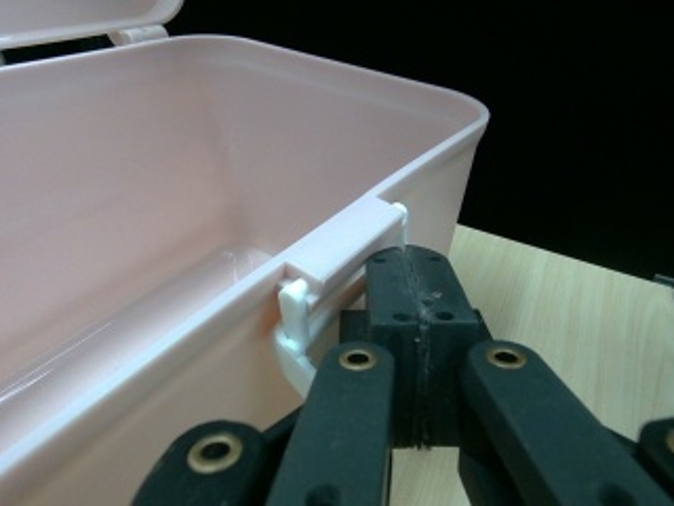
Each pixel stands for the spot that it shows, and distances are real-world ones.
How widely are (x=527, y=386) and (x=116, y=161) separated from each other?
0.224 metres

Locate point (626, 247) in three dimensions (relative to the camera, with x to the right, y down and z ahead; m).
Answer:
(0.480, -0.009, 0.724)

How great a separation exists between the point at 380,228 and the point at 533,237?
0.762 meters

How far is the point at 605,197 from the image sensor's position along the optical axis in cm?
69.7

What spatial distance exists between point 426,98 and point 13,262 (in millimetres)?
193

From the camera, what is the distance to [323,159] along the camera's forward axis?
0.775 feet

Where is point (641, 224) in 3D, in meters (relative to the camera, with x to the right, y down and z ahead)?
(0.487, -0.046, 0.697)

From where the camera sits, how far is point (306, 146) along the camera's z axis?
0.788 feet

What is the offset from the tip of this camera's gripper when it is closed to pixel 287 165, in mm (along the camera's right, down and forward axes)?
(-44, -56, 141)

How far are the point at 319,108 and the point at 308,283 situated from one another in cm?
16.3

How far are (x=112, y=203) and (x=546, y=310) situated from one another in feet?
0.812

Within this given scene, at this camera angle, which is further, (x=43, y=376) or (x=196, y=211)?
(x=196, y=211)

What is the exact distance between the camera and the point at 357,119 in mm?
214

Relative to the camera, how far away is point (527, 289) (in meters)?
0.285

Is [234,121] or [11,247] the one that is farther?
[234,121]

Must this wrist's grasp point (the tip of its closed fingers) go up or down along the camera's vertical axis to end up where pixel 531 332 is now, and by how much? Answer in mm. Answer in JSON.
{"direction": "down", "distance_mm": 38}

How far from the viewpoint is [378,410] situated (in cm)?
5.9

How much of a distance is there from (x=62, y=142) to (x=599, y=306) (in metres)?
0.302

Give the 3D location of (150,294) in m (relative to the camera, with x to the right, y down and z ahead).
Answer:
(-0.104, 0.023, 0.263)

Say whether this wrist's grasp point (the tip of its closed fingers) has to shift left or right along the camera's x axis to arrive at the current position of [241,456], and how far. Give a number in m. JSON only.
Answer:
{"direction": "left", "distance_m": 0.029}

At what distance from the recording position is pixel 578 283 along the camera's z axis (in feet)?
0.952

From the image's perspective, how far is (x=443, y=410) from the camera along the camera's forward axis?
7.6 centimetres

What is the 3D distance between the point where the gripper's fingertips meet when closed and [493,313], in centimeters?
17.4

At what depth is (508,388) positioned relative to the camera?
0.060 meters
